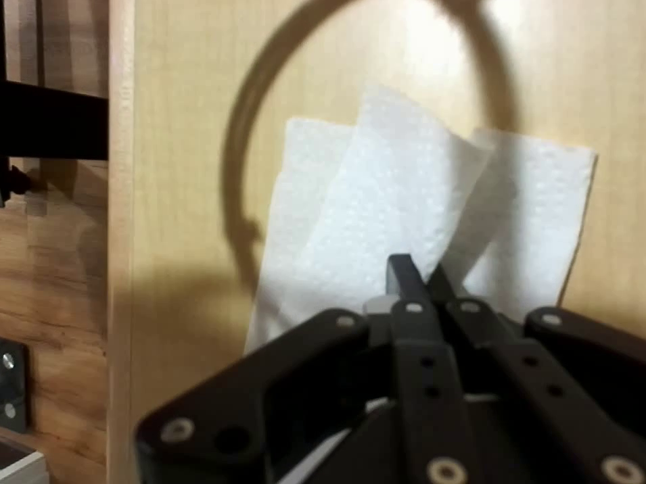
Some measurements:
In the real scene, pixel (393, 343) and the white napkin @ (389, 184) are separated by 0.07 m, point to point.
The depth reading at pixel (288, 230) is 0.19 m.
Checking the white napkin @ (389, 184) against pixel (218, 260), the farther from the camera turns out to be pixel (218, 260).
